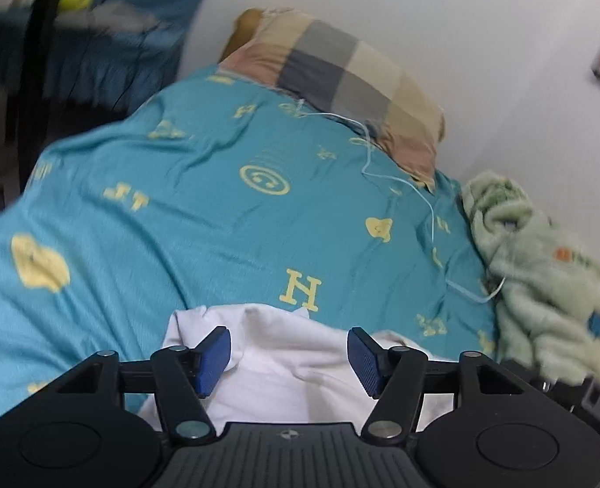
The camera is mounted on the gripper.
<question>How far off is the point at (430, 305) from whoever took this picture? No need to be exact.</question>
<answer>~0.47 m</answer>
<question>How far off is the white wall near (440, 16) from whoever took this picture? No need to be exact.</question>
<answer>~0.96 m</answer>
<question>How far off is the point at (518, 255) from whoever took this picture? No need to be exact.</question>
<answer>~0.58 m</answer>
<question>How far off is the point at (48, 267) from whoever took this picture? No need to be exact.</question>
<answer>~0.21 m</answer>
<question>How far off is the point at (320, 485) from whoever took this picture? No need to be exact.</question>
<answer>~0.04 m</answer>
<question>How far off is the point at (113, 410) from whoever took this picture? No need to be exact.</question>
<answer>~0.06 m</answer>
